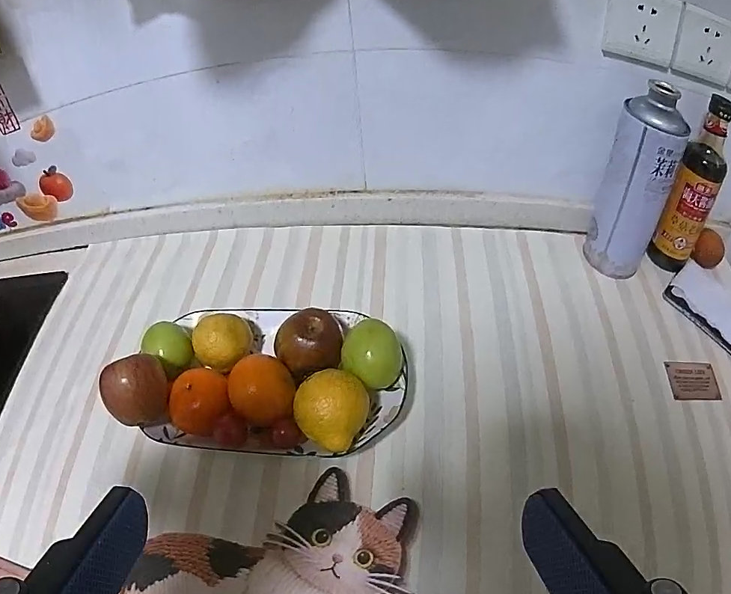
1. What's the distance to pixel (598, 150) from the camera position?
497 mm.
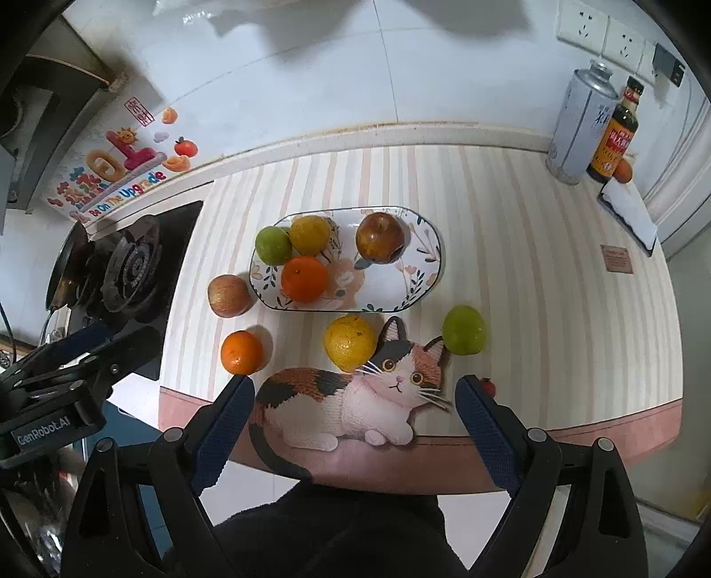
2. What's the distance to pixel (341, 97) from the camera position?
365 mm.
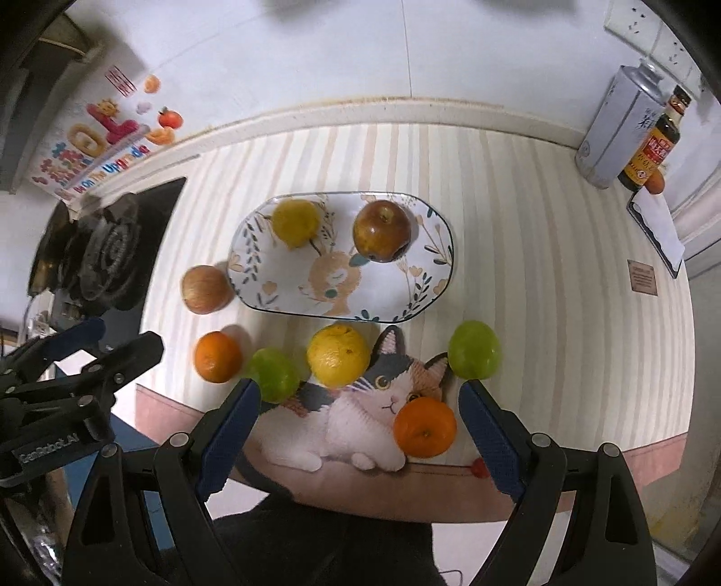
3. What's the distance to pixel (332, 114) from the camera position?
372 mm.
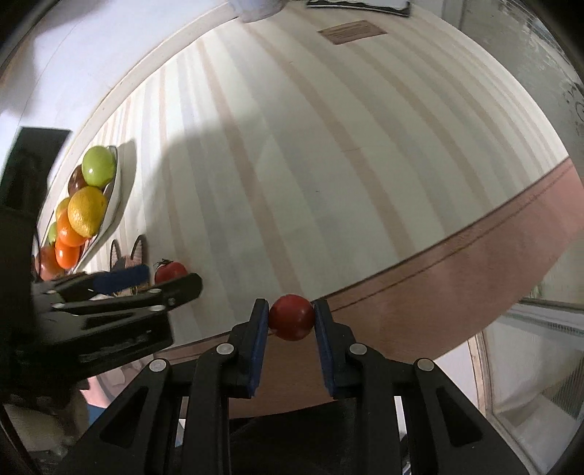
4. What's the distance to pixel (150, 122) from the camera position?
242 mm.
